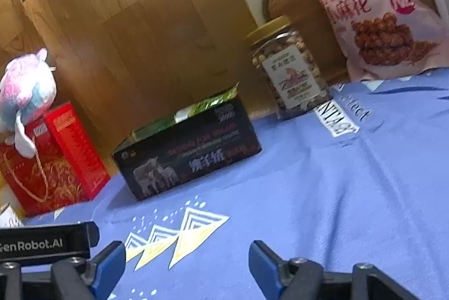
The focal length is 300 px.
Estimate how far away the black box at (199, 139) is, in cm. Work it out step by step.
True size ≈ 19.8 cm
Edge pixels: (122, 174), (248, 118)
Size in pixels = √((248 - 122)² + (174 - 118)²) = 138 px
Distance = focal length · true size / size in pixels = 300 · 19.8 / 138 = 43.0 cm
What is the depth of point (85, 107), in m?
0.629
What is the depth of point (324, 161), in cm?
28.5
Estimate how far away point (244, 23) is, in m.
0.498
